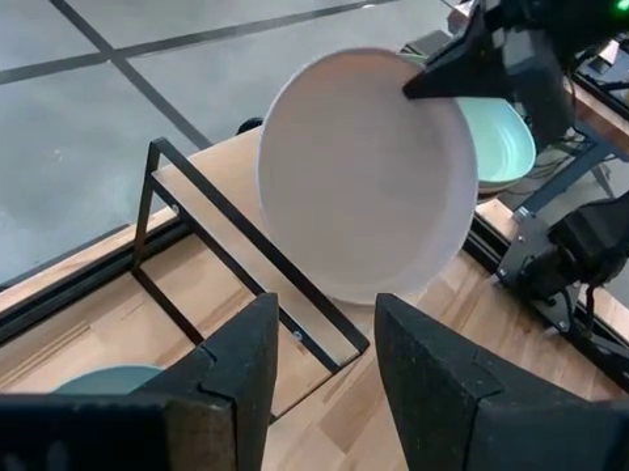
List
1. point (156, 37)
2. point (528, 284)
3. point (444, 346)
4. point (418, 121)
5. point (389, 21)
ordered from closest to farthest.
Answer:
1. point (444, 346)
2. point (418, 121)
3. point (528, 284)
4. point (156, 37)
5. point (389, 21)

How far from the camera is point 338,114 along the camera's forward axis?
0.317 metres

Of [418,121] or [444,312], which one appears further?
[444,312]

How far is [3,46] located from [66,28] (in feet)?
1.041

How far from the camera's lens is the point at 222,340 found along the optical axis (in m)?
0.076

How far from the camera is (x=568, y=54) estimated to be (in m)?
0.275

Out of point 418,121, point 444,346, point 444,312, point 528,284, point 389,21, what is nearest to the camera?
point 444,346

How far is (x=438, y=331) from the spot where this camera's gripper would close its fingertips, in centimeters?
3.4

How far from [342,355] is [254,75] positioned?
2232mm

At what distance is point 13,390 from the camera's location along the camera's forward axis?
320 millimetres

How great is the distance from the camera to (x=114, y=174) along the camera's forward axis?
152.9cm

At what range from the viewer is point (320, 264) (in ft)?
1.053

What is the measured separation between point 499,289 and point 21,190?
1437mm

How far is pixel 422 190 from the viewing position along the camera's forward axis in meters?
0.356

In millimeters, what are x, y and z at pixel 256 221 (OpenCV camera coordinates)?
(-46, -11, 329)

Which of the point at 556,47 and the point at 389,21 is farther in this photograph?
the point at 389,21

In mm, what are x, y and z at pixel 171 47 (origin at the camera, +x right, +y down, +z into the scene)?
(-734, -959, 2128)

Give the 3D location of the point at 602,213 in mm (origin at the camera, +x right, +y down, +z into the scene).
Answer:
(360, -27, 546)

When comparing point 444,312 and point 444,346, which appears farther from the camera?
point 444,312

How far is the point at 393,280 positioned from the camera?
34.9 centimetres

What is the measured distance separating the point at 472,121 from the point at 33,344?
0.478m

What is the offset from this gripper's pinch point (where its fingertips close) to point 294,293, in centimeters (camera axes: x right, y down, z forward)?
(-1.9, 2.1, 19.2)

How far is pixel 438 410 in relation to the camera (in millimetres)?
71

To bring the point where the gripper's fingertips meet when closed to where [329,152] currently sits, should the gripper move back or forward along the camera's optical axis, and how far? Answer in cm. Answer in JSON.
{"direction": "forward", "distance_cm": 20.9}

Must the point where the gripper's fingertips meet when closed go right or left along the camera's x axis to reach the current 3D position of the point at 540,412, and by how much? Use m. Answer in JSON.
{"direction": "right", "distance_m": 0.021}

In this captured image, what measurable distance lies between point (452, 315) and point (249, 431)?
1.801 ft

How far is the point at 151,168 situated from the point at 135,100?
1708mm
